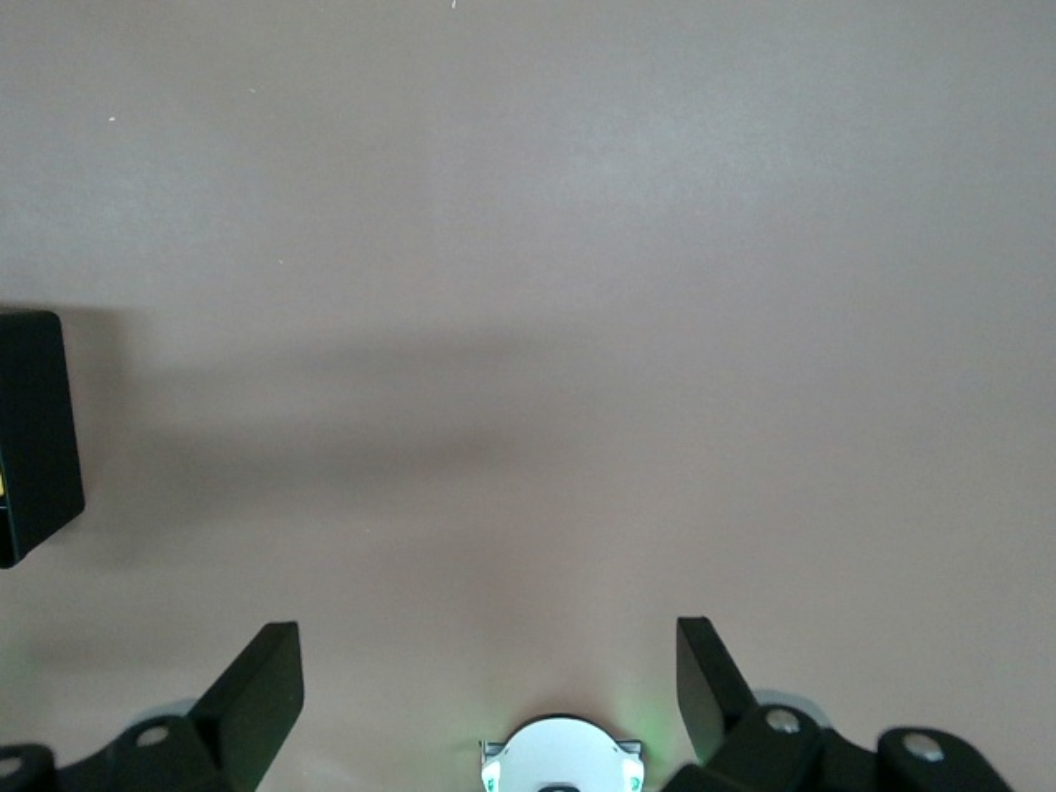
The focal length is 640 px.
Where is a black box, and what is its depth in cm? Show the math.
Location: (42, 494)
Edge pixels: (42, 311), (42, 542)
Apparent size = 542 - 311 = 231 px
Real size ≈ 22.5 cm
Distance = focal length × real size / apparent size = 640 × 22.5 / 231 = 62.3 cm
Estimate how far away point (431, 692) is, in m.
0.737
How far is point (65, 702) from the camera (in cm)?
76.5
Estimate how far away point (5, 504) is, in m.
0.572
